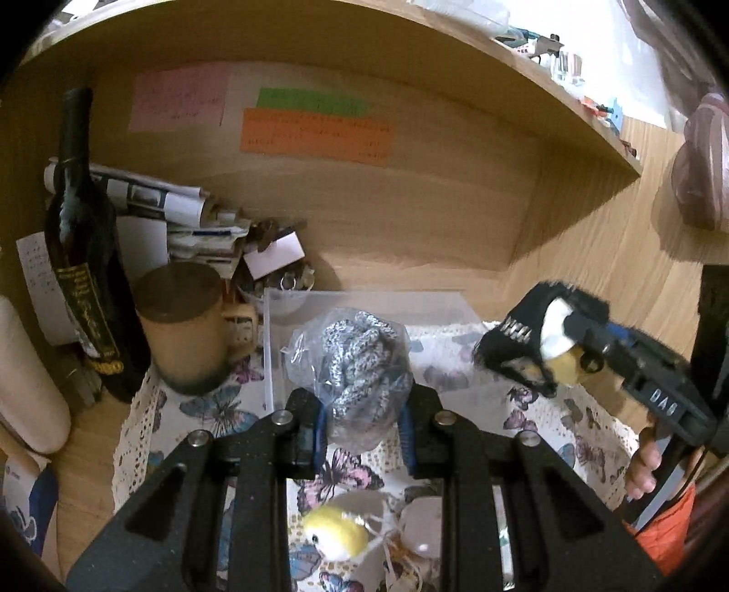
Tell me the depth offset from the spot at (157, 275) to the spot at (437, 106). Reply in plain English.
The spot at (437, 106) is farther by 11.6 cm.
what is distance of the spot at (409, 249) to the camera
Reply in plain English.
Close to 46.6 cm.
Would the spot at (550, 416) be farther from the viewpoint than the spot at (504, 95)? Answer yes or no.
yes
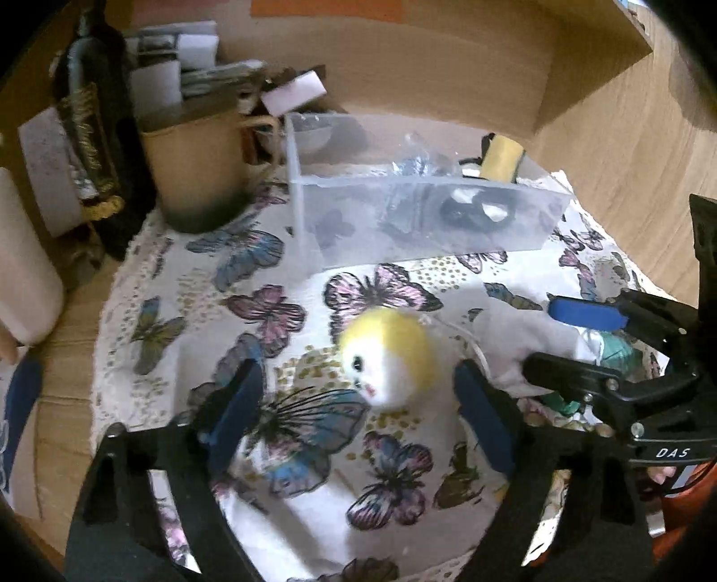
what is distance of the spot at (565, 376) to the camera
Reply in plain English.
Close to 9.6 cm.
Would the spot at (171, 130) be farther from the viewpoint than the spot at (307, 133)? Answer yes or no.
no
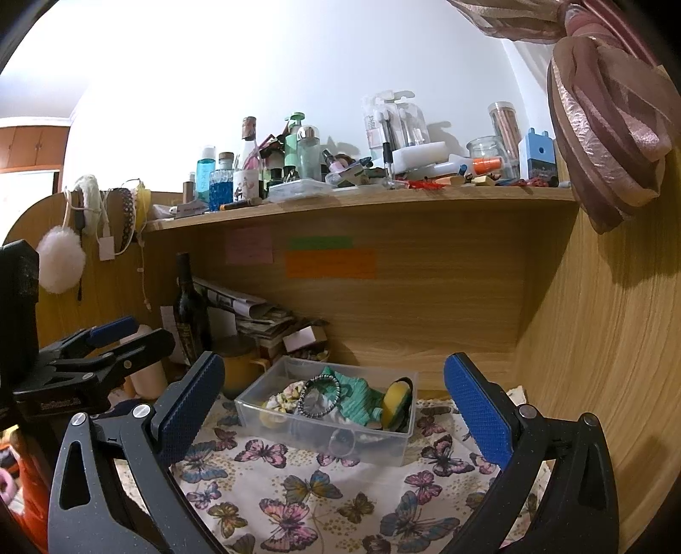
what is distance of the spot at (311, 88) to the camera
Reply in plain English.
Close to 50.2 cm.
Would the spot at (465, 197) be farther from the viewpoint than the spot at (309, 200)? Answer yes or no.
no
